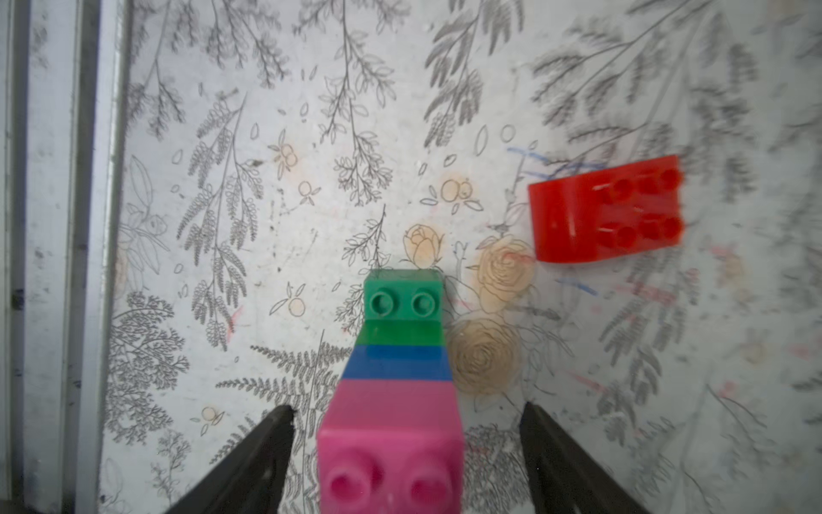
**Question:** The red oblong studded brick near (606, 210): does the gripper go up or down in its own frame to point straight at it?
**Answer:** up

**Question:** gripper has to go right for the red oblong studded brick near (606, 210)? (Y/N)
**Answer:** Y

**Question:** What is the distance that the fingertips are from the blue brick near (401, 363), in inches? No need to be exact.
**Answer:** 1 inch

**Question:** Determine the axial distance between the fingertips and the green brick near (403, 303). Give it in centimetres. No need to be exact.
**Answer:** 3 centimetres

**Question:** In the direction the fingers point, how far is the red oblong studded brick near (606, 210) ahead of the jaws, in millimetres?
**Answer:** 41 millimetres

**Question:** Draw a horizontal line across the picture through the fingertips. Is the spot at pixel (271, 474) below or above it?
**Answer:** below

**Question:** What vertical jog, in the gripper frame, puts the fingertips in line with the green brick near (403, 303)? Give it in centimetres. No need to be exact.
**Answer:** up: 2 centimetres

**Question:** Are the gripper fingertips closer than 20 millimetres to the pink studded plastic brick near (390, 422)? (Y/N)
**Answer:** N

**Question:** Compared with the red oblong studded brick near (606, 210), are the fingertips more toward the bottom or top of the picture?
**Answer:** bottom

